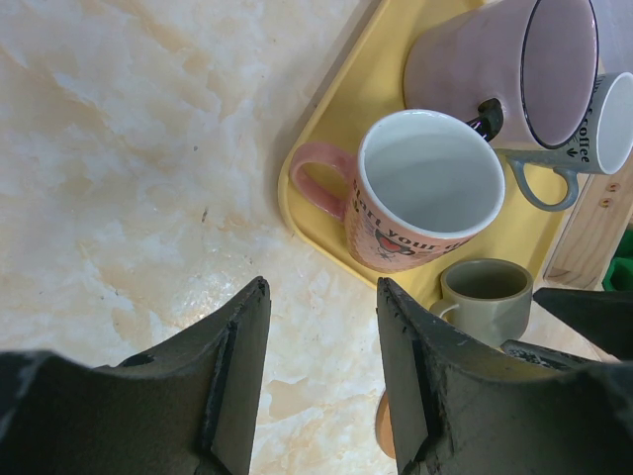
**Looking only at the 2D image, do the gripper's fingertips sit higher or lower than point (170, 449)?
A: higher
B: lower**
A

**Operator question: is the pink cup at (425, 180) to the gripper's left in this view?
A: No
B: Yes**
A

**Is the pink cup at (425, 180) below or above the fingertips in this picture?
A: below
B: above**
B

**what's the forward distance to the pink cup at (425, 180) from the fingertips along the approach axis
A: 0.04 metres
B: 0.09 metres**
B

